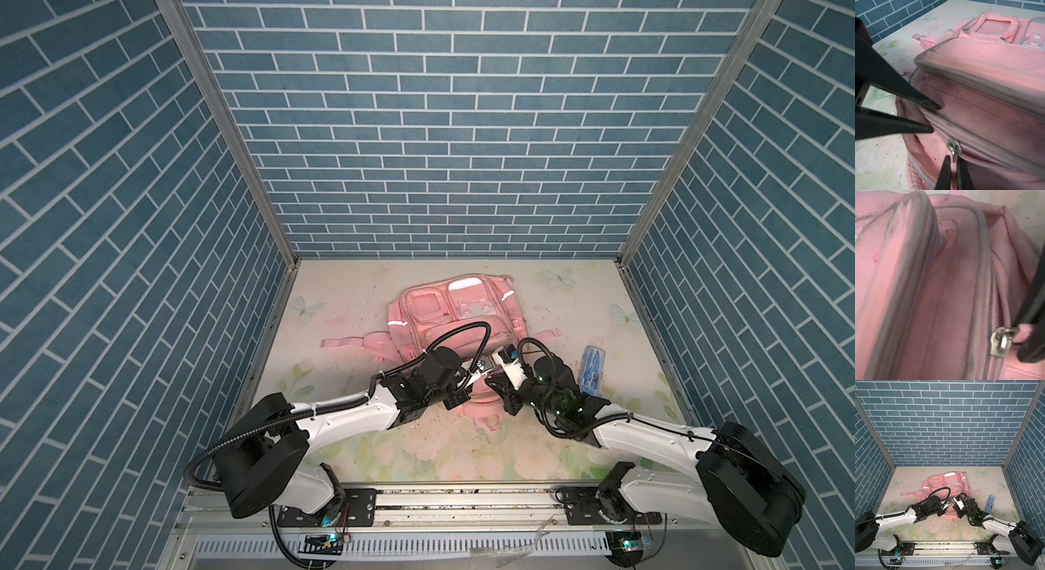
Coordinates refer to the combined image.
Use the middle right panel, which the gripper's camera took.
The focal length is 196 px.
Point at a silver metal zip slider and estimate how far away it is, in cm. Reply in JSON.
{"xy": [1001, 341], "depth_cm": 9.8}
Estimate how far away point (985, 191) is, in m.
0.29
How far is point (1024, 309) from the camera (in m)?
0.09
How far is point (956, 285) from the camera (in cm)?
11.3
